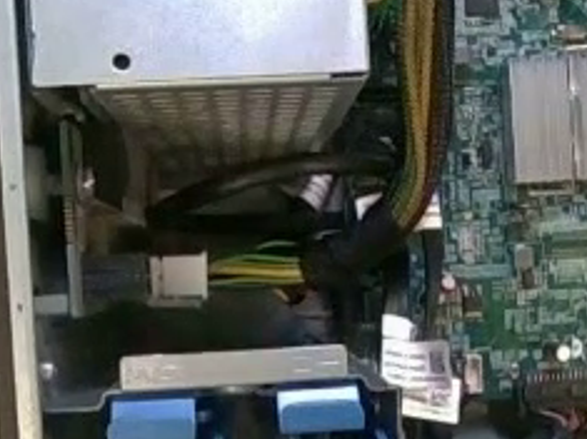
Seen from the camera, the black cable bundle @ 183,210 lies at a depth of 25.6 cm.
